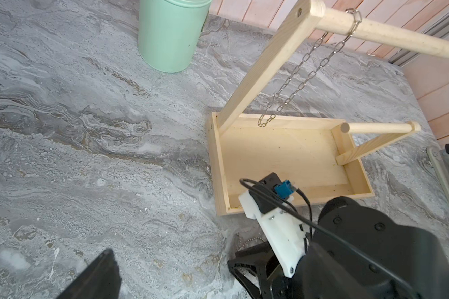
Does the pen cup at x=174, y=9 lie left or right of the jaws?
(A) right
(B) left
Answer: B
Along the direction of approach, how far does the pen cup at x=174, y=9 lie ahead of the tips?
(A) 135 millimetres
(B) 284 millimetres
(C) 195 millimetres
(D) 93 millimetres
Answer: B
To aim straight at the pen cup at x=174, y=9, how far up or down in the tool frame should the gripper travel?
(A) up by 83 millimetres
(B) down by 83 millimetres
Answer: A
